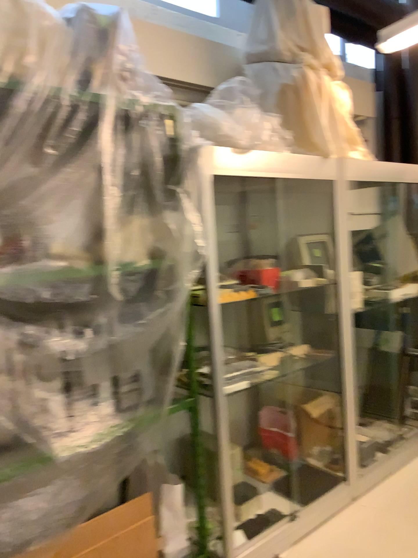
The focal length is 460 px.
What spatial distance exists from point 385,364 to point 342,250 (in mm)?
1234

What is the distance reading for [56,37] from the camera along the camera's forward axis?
5.76 feet

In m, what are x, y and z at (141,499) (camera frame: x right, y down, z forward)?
(-0.28, 0.96, 1.97)

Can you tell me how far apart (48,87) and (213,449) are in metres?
1.99

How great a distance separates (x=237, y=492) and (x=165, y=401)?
713 mm

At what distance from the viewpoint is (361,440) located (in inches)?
124

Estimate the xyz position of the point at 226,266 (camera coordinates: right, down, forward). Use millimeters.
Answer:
(114, -43, 2887)

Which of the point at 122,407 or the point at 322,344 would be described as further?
the point at 322,344

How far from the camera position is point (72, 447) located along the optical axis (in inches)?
67.1

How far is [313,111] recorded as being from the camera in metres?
2.71

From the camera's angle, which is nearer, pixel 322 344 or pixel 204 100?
pixel 204 100

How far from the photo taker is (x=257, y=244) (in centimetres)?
344

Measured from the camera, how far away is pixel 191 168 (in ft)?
6.48

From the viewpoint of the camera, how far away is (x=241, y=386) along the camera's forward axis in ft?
6.87

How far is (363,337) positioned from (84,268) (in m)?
2.59

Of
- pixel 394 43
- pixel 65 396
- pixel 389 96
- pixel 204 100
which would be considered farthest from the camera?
pixel 389 96

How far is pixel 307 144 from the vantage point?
2592 mm

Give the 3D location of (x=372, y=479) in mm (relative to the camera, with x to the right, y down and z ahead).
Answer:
(1002, 1259, 2832)

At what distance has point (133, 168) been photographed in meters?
1.94

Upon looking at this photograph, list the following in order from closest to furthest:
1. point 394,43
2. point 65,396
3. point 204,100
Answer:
1. point 65,396
2. point 204,100
3. point 394,43

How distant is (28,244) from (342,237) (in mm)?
1856

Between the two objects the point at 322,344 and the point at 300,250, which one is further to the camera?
the point at 322,344

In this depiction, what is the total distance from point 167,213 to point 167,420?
101cm
